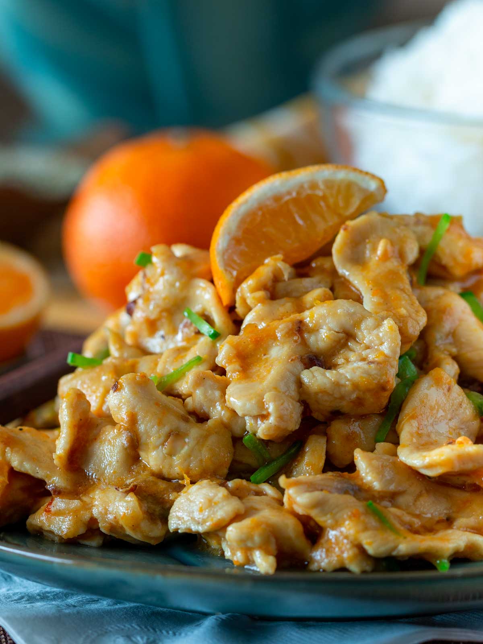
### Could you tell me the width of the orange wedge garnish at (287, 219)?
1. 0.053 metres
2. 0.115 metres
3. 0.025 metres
3

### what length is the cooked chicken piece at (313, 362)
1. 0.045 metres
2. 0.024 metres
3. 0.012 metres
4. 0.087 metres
1

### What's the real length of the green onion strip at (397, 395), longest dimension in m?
0.023 metres.

